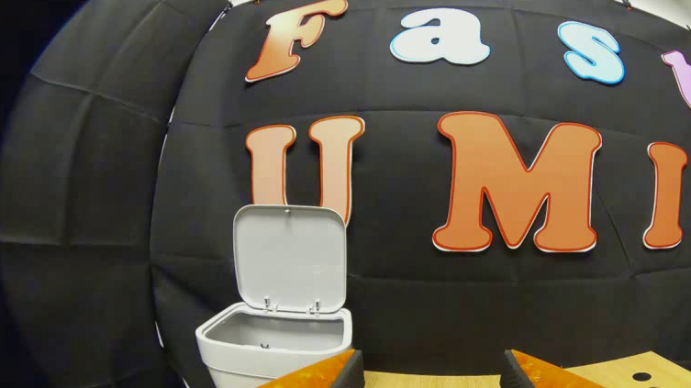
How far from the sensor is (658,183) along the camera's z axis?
1.270ft

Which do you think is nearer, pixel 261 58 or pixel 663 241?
pixel 663 241

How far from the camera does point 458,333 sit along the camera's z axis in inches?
21.97

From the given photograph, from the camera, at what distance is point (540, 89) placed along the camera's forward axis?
1.669ft

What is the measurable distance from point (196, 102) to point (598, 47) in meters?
1.152

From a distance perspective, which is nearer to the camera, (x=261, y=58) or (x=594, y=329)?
(x=594, y=329)

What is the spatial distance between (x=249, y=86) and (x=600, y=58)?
965 millimetres

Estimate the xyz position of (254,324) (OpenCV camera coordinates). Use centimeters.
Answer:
(-19.1, 26.8, 48.9)

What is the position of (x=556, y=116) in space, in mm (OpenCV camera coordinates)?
(443, -211, 494)

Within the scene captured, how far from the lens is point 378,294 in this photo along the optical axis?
61.7 centimetres

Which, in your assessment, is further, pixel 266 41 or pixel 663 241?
pixel 266 41

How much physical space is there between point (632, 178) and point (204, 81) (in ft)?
4.052

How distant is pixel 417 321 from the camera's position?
1.932 ft

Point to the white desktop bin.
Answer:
(273, 345)

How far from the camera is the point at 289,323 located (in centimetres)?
49.1

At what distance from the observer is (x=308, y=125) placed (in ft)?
2.264

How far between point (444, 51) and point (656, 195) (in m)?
0.666

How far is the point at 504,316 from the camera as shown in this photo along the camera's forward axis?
0.522m
